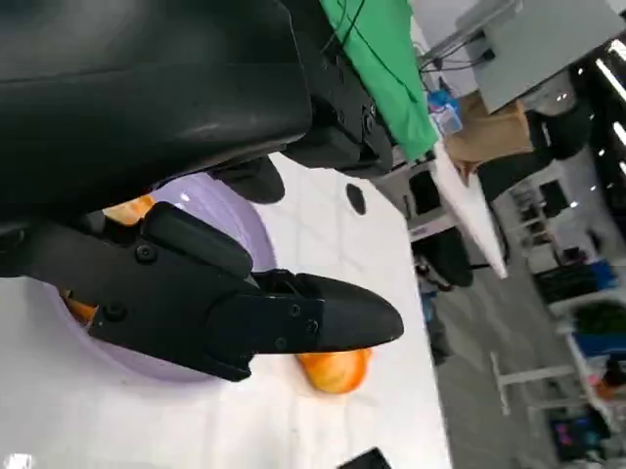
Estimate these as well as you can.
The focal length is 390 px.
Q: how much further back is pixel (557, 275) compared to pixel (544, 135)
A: 3.20m
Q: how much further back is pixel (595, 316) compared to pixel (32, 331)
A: 4.53m
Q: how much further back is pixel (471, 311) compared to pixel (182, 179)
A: 2.80m
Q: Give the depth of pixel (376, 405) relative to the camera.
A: 0.46m
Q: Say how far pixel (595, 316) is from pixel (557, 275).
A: 0.64m
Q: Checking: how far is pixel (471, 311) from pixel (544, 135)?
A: 1.77m
